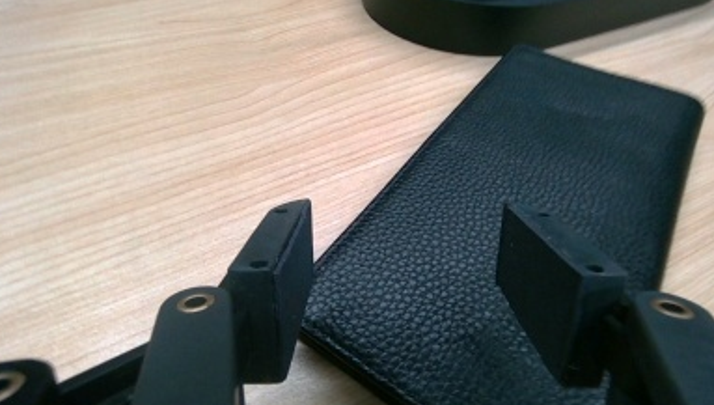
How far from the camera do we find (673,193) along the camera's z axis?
162mm

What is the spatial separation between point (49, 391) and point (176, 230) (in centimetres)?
10.9

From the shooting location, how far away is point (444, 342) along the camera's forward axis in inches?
4.11

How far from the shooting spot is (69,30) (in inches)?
9.91

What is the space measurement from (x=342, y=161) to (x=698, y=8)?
0.964 feet

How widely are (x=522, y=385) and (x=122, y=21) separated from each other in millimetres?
295

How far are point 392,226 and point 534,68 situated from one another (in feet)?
0.442

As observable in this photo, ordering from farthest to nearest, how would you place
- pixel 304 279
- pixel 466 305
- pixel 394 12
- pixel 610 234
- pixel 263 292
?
1. pixel 394 12
2. pixel 610 234
3. pixel 466 305
4. pixel 304 279
5. pixel 263 292

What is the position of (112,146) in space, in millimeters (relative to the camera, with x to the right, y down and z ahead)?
(-110, -25, 185)

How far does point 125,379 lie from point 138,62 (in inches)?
8.50

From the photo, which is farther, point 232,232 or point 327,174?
point 327,174

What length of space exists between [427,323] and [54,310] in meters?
0.122

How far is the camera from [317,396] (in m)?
0.118

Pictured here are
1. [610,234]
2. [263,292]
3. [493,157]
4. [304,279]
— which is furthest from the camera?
[493,157]

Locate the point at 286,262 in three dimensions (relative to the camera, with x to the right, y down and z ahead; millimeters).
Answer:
(-13, 11, 77)

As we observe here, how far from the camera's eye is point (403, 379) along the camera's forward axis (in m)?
0.097

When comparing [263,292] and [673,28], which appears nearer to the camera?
[263,292]

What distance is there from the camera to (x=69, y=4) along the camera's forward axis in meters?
0.273

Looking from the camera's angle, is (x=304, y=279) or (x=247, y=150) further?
(x=247, y=150)

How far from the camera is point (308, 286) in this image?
9.9 centimetres

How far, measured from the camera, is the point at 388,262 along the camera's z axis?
13.0cm

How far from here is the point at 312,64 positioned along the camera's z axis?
0.756 ft

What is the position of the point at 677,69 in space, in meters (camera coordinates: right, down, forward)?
(0.188, -0.078, 0.231)
